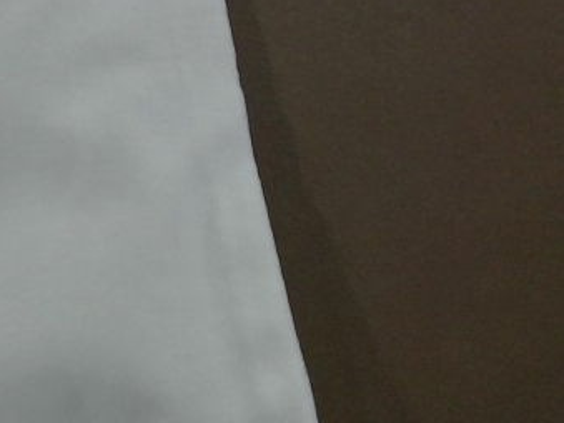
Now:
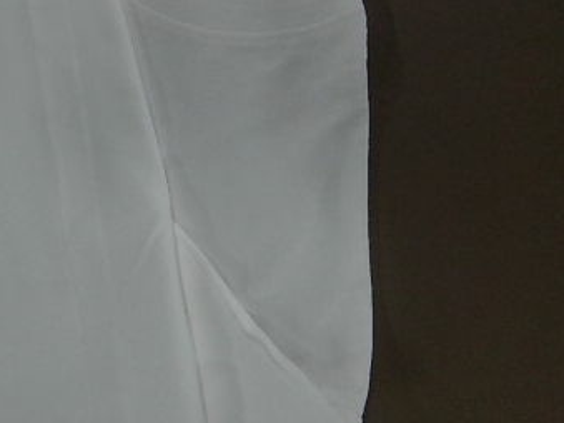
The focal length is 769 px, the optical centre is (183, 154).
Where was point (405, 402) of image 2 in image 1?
out of view
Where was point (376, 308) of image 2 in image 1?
out of view
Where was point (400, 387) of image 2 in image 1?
out of view
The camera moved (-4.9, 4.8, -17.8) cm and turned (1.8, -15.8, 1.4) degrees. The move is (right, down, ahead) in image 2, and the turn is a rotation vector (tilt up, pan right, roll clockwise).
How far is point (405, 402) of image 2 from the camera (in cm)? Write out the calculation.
Same point in image 1: out of view, so can't triangulate
Estimated depth ≈ 32.5 cm
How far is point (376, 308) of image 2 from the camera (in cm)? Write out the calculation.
Same point in image 1: out of view, so can't triangulate
Estimated depth ≈ 32.9 cm
